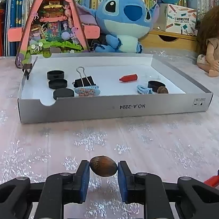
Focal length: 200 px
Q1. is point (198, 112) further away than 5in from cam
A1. Yes.

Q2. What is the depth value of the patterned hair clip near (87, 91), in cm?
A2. 30.9

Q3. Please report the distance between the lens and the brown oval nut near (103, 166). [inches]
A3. 6.0

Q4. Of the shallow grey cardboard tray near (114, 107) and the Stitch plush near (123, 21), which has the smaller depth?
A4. shallow grey cardboard tray

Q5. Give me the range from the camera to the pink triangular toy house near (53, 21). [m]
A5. 0.417

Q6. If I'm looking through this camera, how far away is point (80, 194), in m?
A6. 0.092

